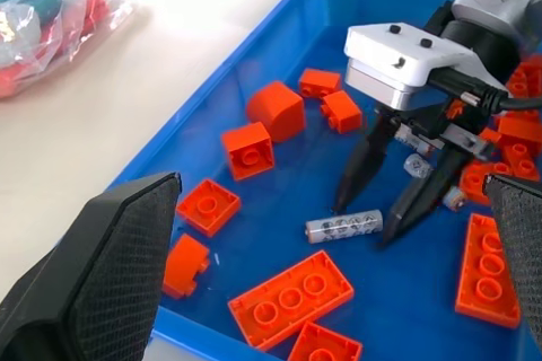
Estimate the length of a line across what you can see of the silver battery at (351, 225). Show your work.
Physical size ≈ 4.5 cm
Edge pixels: (305, 233), (382, 220)
Apparent size = √((382 - 305)² + (233 - 220)²) = 78 px
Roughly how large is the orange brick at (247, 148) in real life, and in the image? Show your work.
Physical size ≈ 3.2 cm
Edge pixels: (241, 128), (256, 173)
Apparent size = √((256 - 241)² + (173 - 128)²) = 47 px
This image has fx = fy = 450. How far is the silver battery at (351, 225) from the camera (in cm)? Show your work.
Depth = focal length · physical size / apparent size = 450 · 4.5 / 78 = 26.0 cm
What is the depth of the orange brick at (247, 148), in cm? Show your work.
Depth = focal length · physical size / apparent size = 450 · 3.2 / 47 = 30.6 cm
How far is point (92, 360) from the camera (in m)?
0.061
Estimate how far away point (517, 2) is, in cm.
22.5
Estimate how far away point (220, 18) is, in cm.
46.5
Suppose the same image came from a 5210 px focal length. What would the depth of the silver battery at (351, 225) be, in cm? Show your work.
Depth = focal length · physical size / apparent size = 5210 · 4.5 / 78 = 300.6 cm
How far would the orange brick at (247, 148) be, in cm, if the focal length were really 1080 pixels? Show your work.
Depth = focal length · physical size / apparent size = 1080 · 3.2 / 47 = 73.5 cm
